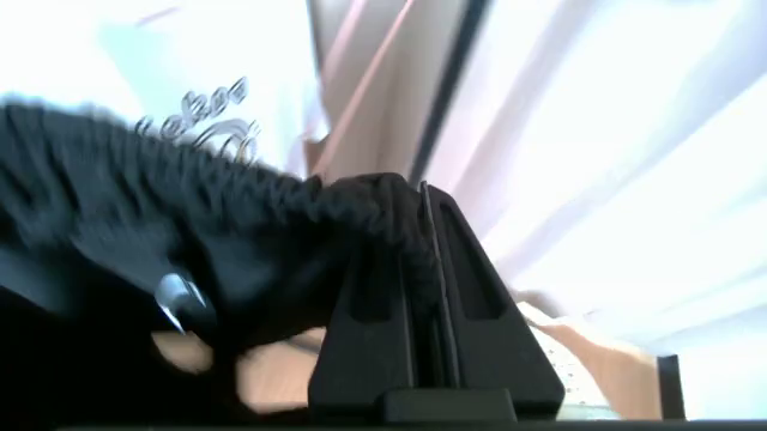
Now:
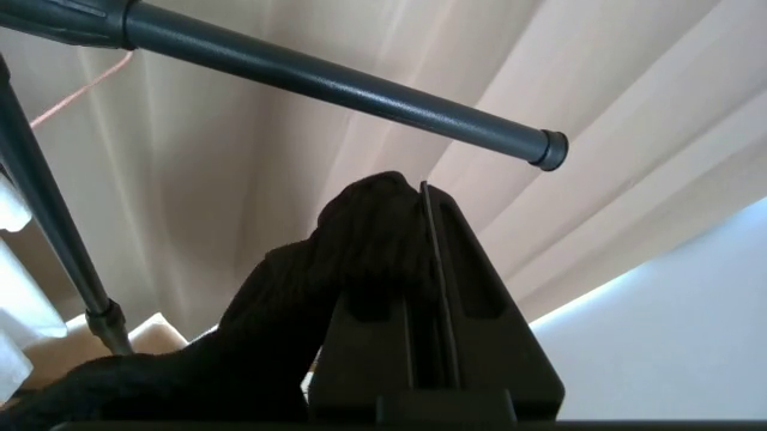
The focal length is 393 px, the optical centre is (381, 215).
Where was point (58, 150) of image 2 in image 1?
[351, 85]
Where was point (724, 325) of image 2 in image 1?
out of view
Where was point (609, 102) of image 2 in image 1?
out of view
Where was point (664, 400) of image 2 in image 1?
out of view
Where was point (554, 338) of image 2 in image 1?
out of view
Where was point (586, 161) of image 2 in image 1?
out of view
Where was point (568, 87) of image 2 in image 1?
out of view
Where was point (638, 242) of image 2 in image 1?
out of view
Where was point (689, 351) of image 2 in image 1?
out of view
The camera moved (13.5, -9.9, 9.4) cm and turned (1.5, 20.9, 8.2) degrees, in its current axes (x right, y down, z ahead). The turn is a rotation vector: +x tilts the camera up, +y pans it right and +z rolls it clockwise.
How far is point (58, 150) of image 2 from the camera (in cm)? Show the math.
In image 1: (351, 85)
Lens distortion: too large to triangulate
Depth by eye ≈ 57.1 cm
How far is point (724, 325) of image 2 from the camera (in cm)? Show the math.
In image 1: out of view, so can't triangulate
Depth by eye ≈ 75.3 cm
